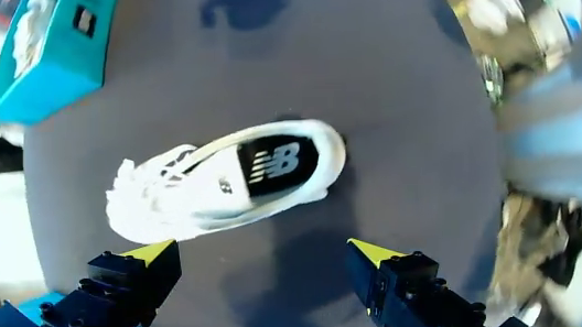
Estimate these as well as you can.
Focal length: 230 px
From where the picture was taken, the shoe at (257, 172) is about 0.24 metres away.
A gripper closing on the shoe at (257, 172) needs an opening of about 0.07 metres.
